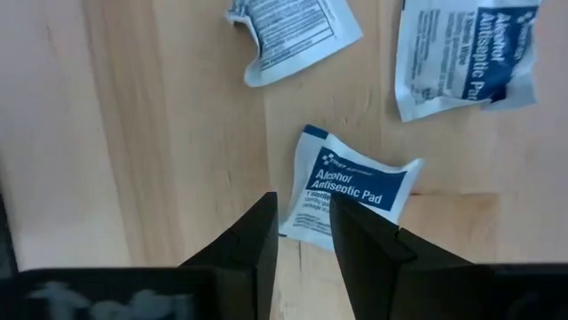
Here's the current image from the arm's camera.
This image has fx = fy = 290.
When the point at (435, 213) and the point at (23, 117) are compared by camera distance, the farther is the point at (23, 117).
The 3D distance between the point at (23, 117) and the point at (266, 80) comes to 4.7 inches.
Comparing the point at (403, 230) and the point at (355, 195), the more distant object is the point at (355, 195).
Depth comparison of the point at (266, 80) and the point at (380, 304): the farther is the point at (266, 80).
